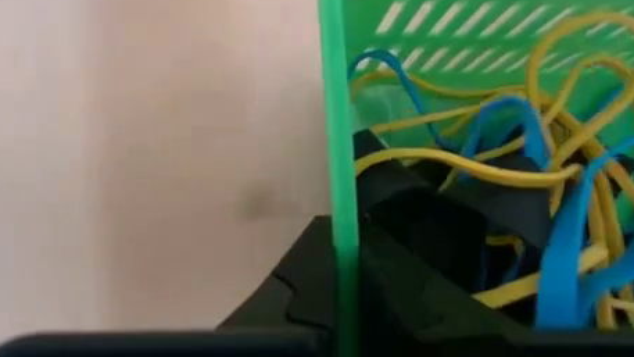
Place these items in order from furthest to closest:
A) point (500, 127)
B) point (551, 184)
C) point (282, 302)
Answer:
point (500, 127), point (551, 184), point (282, 302)

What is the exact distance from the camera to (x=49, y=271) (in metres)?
0.140

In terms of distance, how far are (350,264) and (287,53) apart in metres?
0.085

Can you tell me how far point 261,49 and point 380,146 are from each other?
0.172ft

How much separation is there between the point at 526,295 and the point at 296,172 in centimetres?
7.4

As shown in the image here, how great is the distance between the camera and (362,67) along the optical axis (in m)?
0.136

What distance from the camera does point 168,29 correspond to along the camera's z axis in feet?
0.466

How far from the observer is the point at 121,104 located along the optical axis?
0.141 meters

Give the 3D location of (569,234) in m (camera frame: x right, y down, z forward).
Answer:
(0.060, 0.013, 0.110)

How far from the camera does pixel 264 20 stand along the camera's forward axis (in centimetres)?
14.5

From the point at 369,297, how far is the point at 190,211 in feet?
0.268

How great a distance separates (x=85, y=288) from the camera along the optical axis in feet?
0.461

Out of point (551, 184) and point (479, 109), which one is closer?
point (551, 184)

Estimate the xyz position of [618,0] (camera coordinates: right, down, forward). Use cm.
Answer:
(7.0, -4.1, 10.5)

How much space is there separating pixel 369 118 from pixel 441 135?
0.024 m

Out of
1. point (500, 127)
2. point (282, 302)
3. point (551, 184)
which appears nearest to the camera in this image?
point (282, 302)

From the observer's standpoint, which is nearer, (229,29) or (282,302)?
(282,302)

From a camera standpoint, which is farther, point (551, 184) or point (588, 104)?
point (588, 104)

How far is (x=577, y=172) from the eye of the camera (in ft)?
0.388

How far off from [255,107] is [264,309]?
0.302 feet

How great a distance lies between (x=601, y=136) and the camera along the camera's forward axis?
5.94 inches

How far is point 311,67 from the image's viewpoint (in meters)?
0.146

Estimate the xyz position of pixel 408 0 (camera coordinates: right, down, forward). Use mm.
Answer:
(21, -40, 101)
